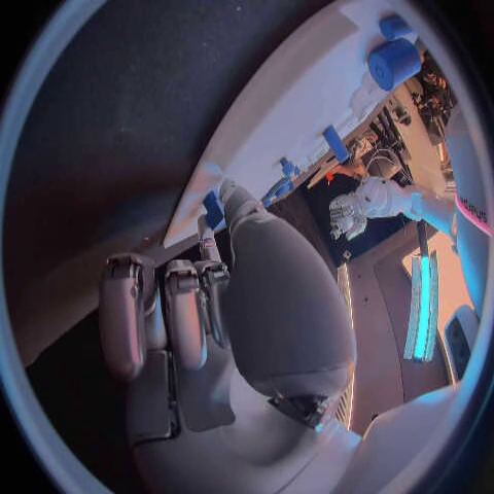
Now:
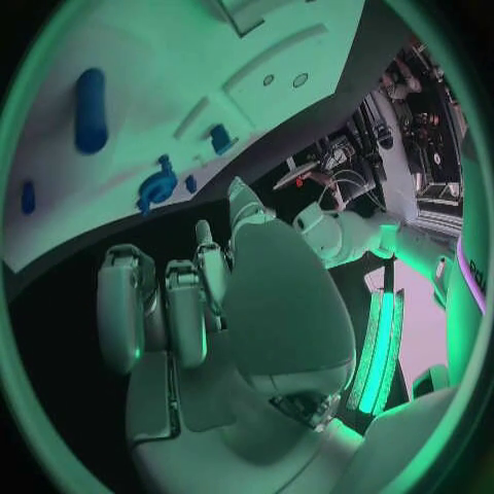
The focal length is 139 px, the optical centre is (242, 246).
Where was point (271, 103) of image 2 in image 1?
[343, 133]
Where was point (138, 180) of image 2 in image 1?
[276, 181]
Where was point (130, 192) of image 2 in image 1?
[266, 190]
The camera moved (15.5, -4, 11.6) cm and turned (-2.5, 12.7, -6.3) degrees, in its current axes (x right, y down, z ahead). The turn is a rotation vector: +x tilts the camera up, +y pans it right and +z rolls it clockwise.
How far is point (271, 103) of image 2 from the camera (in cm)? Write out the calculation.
Match in image 1: (343, 133)
Lens distortion: too large to triangulate
Estimated depth ≈ 14.2 cm
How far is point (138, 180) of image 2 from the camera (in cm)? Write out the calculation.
Match in image 1: (276, 181)
Lens distortion: too large to triangulate
Estimated depth ≈ 14.2 cm
